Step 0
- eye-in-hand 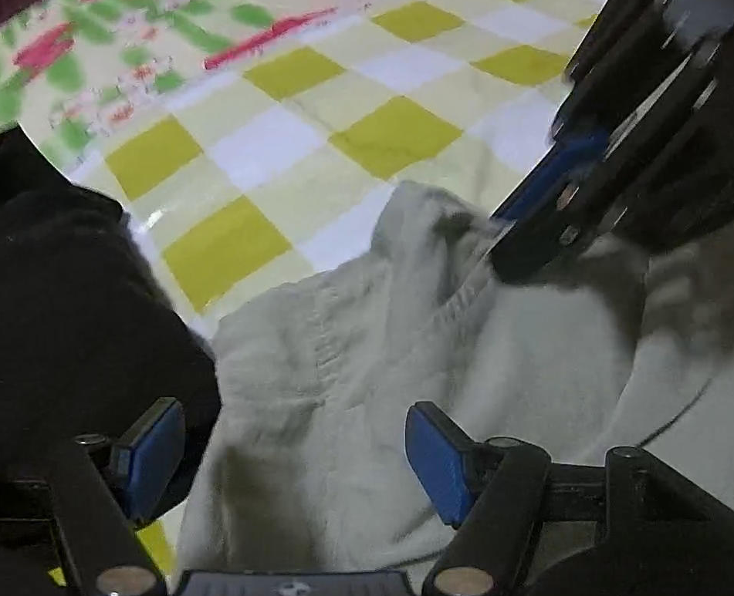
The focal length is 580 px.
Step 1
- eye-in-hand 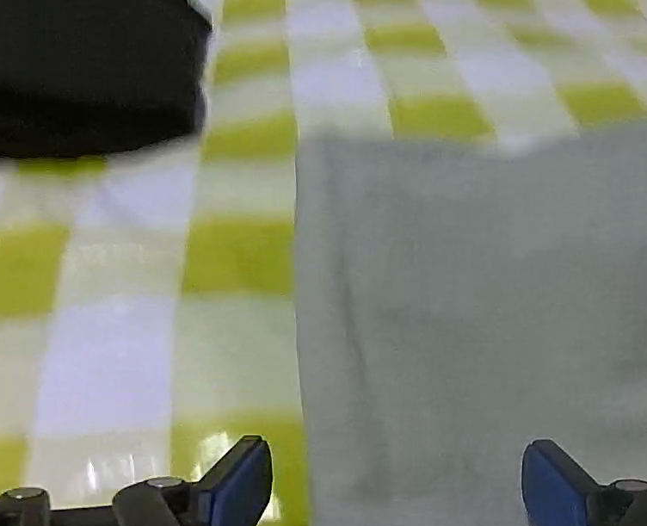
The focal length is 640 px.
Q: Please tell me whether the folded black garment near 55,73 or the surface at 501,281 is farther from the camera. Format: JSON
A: {"value": "folded black garment near 55,73"}
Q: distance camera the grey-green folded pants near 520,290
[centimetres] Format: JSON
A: {"value_cm": 20.8}
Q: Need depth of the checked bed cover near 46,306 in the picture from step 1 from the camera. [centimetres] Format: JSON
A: {"value_cm": 25.6}
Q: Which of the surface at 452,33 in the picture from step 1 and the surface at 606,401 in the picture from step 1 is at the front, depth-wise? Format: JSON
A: {"value": "surface at 606,401 in the picture from step 1"}
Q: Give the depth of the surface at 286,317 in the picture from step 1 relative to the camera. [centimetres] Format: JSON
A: {"value_cm": 24.3}
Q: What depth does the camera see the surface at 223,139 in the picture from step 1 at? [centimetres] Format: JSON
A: {"value_cm": 36.9}
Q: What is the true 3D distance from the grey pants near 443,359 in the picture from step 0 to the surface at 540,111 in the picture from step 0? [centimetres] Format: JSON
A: {"value_cm": 18.2}
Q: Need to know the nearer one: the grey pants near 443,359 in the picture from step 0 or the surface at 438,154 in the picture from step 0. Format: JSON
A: {"value": "grey pants near 443,359 in the picture from step 0"}
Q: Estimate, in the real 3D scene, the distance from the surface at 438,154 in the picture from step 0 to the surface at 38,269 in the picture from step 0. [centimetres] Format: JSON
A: {"value_cm": 20.5}
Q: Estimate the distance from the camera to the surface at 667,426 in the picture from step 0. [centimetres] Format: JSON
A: {"value_cm": 16.7}
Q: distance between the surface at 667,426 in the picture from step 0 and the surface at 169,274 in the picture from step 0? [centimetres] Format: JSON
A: {"value_cm": 23.8}
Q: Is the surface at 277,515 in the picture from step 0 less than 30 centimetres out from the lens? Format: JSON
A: {"value": true}
